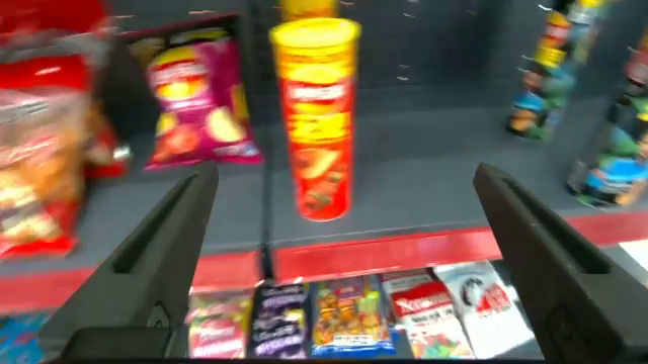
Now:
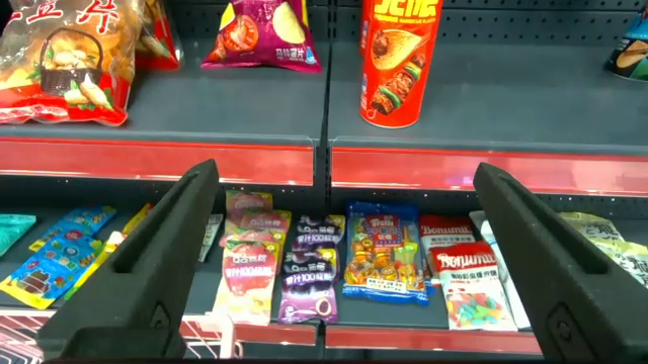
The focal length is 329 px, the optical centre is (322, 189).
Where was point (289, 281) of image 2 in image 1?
[258, 351]
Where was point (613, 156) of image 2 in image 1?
hidden
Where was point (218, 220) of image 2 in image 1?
hidden
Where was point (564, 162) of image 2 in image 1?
[473, 236]
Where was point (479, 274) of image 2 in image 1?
[437, 314]
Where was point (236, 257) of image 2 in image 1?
[203, 334]
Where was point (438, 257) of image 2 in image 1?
[398, 303]
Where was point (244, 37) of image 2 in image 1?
[183, 143]
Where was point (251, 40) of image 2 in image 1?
[190, 145]
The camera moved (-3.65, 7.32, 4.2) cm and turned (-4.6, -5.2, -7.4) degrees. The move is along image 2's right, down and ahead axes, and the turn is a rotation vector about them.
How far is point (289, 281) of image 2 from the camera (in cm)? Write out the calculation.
Match in image 1: (258, 351)
Lens distortion: small
With the camera's turn undone = (258, 351) rotated by (4.6, 5.2, 7.4) degrees = (273, 310)
Shift in y = 310 - 281 = 29 px
Pixels from centre = 310 - 189 = 121 px
Depth = (focal length * move down - pixels from centre * move ahead) / shift = (329 * 7.32 - 121 * 4.2) / 29 = (2408.28 - 508.2) / 29 = 1900.08 / 29 = 65.5 cm
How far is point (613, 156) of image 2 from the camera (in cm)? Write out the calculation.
Match in image 1: hidden, so can't triangulate
Estimated depth ≈ 30.7 cm
